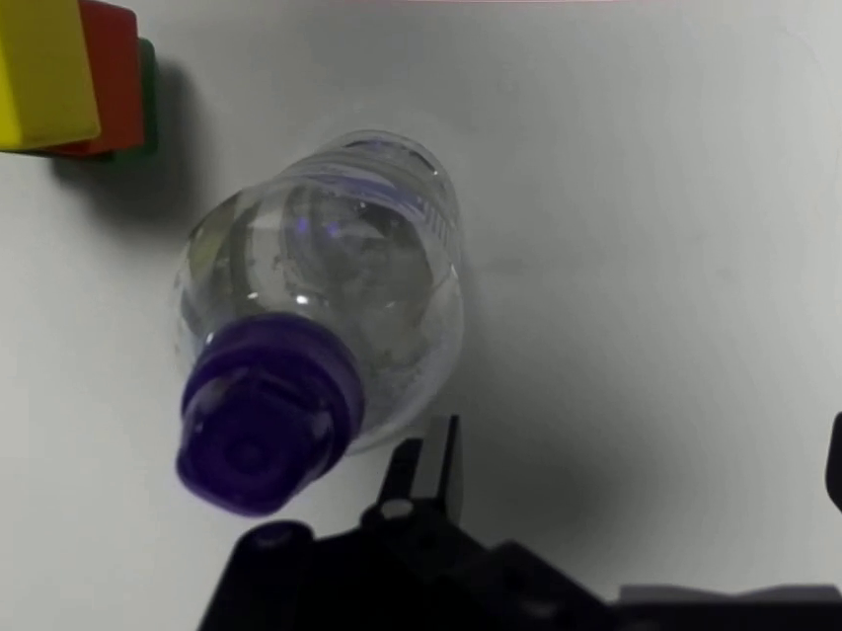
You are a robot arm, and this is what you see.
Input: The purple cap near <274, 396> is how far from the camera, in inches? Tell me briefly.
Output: Looks like 5 inches.
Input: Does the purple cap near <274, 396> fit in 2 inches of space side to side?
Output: yes
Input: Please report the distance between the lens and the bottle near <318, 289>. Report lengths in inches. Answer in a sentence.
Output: That's 6 inches.
